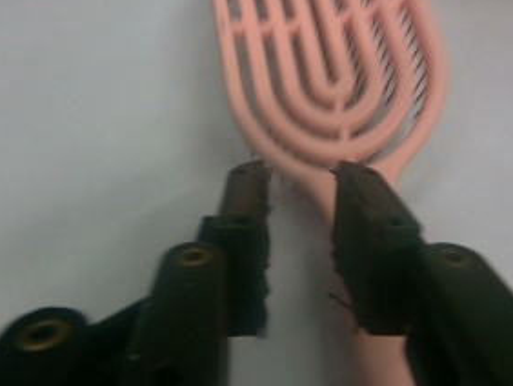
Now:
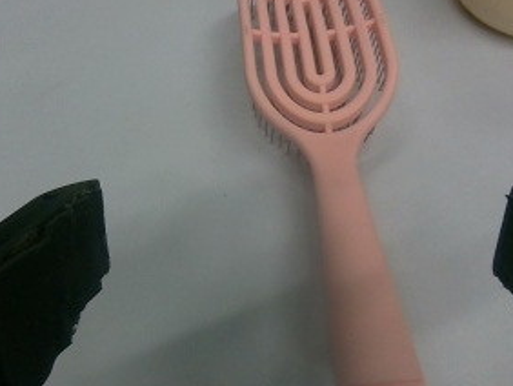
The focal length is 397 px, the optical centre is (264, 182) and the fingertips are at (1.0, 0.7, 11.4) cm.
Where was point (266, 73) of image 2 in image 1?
[256, 88]
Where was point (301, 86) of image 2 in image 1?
[307, 103]
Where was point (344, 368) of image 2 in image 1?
out of view
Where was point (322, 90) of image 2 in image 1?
[338, 106]
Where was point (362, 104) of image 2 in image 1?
[398, 124]
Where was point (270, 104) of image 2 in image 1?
[264, 134]
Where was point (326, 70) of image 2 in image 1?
[341, 75]
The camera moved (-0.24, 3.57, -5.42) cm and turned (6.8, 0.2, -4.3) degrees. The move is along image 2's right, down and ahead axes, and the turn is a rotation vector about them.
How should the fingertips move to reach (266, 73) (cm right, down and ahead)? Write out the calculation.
Match in image 1: (256, 88)
Lens distortion: small
With the camera's turn undone = (256, 88) rotated by (-6.8, -0.2, 4.3) degrees = (260, 136)
Shift in y = 136 − 73 = 63 px
Pixels from centre = 136 − 182 = -46 px
Depth = (focal length × move down − pixels from centre × move ahead) / shift = (397 × 3.57 − (-46) × (-5.42)) / 63 = (1417.29 − 249.32) / 63 = 1167.97 / 63 = 18.5 cm
Right of the camera = (x − centre x) × depth / focal length = (266 − 264) × 18.5 / 397 = 0.1 cm
Down from the camera = (y − centre y) × depth / focal length = (73 − 182) × 18.5 / 397 = -5.1 cm
Offset = (right, down, depth) − fingertips = (0.1, -5.1, 18.5) − (1.0, 0.7, 11.4) = (-0.9, -5.8, 7.1) cm
Between the fingers? no
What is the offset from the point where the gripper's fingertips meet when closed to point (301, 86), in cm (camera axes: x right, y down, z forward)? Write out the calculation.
Match in image 1: (307, 103)
Lens distortion: small
With the camera's turn undone = (307, 103) rotated by (-6.8, -0.2, 4.3) degrees = (309, 154)
Shift in y = 154 − 86 = 68 px
Pixels from centre = 154 − 182 = -28 px
Depth = (focal length × move down − pixels from centre × move ahead) / shift = (397 × 3.57 − (-28) × (-5.42)) / 68 = (1417.29 − 151.76) / 68 = 1265.53 / 68 = 18.6 cm
Right of the camera = (x − centre x) × depth / focal length = (301 − 264) × 18.6 / 397 = 1.7 cm
Down from the camera = (y − centre y) × depth / focal length = (86 − 182) × 18.6 / 397 = -4.5 cm
Offset = (right, down, depth) − fingertips = (1.7, -4.5, 18.6) − (1.0, 0.7, 11.4) = (0.7, -5.2, 7.2) cm
Between the fingers? no
